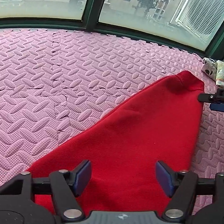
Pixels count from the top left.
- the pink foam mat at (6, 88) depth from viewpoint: 27.8cm
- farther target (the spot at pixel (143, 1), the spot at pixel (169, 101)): The spot at pixel (143, 1)
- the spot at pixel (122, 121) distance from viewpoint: 24.2cm
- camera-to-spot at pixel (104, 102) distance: 32.0cm
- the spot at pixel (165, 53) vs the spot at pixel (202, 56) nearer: The spot at pixel (165, 53)
